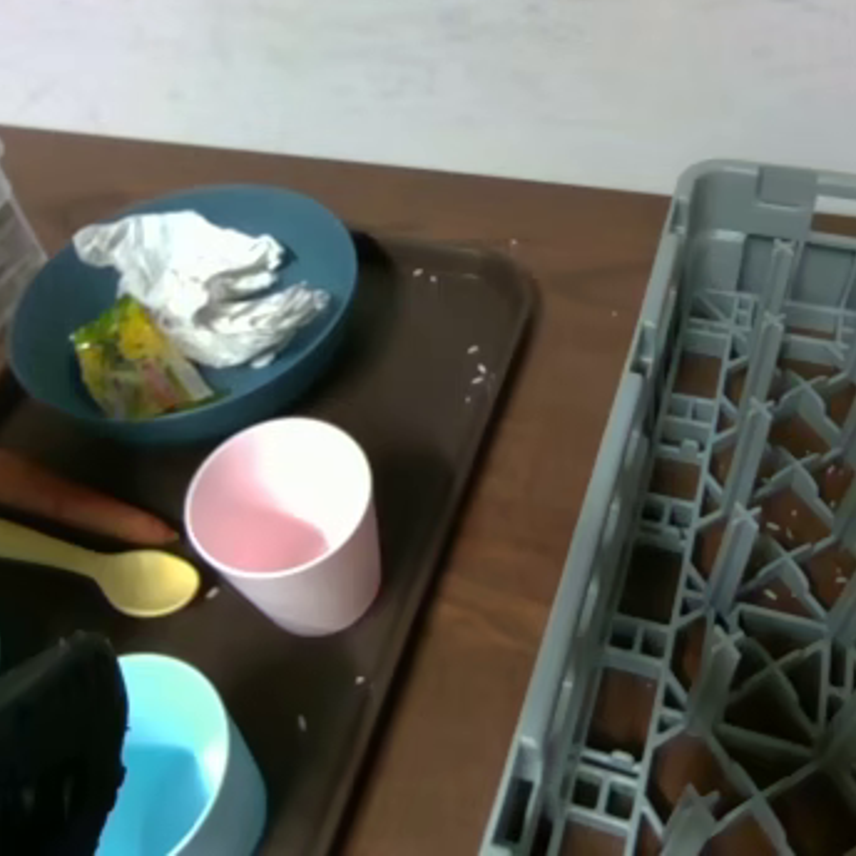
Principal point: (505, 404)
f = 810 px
Output the position of the carrot relative to the camera: x, y, z in inches, axes x right, y down, z forward. [-10.1, 1.6, 16.4]
how far is the pink cup from the camera along each axis (x right, y down, z forward)? give three numbers in inches. [-4.1, 2.3, 14.7]
